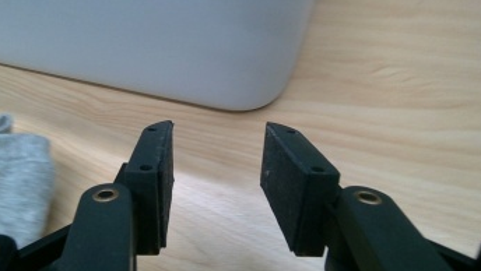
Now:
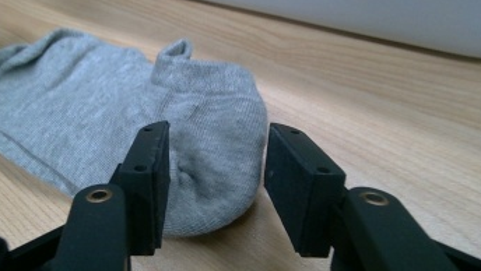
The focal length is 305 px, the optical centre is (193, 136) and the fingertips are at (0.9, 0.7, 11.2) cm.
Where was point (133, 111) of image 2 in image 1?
out of view
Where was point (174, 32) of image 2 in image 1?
[20, 103]
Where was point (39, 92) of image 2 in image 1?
out of view
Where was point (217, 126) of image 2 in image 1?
[11, 185]
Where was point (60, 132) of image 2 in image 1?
out of view
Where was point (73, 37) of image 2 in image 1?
out of view
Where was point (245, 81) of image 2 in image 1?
[36, 147]
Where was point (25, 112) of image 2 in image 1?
out of view
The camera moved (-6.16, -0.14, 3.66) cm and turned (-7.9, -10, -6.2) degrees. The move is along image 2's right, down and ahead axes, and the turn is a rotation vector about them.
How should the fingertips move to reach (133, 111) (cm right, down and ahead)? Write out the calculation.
Match in image 1: out of view, so can't triangulate
Depth ≈ 12.1 cm
Right of the camera = (x - centre x) * depth / focal length = (133 - 193) * 12.1 / 305 = -2.4 cm
Down from the camera = (y - centre y) * depth / focal length = (111 - 136) * 12.1 / 305 = -1.0 cm
From the fingertips = (right, down, depth) - fingertips = (-2.4, -1.0, 12.1) - (0.9, 0.7, 11.2) = (-3.3, -1.7, 0.9) cm
Between the fingers? maybe
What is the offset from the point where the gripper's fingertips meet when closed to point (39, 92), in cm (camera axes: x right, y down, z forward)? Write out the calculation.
Match in image 1: out of view, so can't triangulate
Depth ≈ 16.4 cm
Right of the camera = (x - centre x) * depth / focal length = (39 - 193) * 16.4 / 305 = -8.3 cm
Down from the camera = (y - centre y) * depth / focal length = (92 - 136) * 16.4 / 305 = -2.4 cm
From the fingertips = (right, down, depth) - fingertips = (-8.3, -2.4, 16.4) - (0.9, 0.7, 11.2) = (-9.2, -3.1, 5.2) cm
Between the fingers? no
